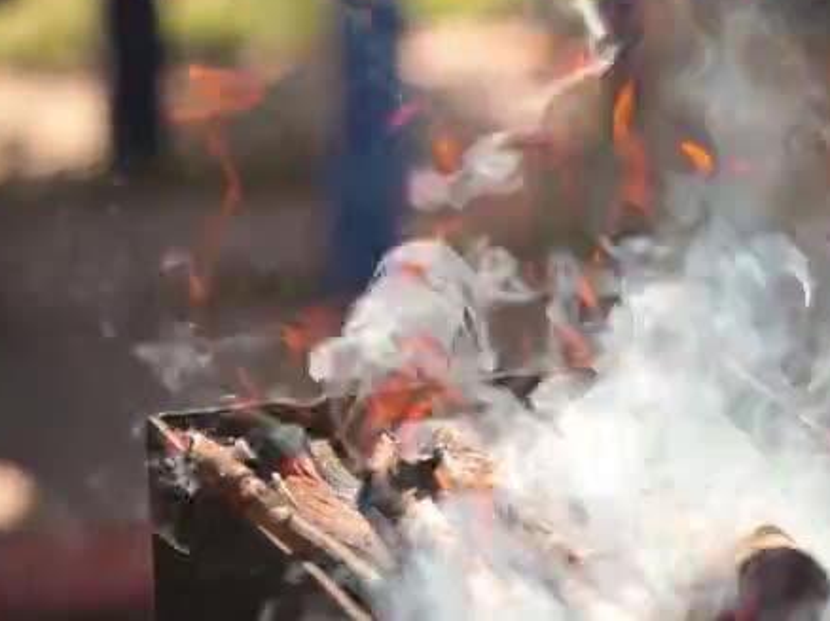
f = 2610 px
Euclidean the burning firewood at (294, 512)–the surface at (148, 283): 21 centimetres.
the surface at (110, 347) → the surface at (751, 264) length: 54 centimetres.
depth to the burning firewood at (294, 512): 202 centimetres.
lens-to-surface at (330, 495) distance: 205 centimetres.
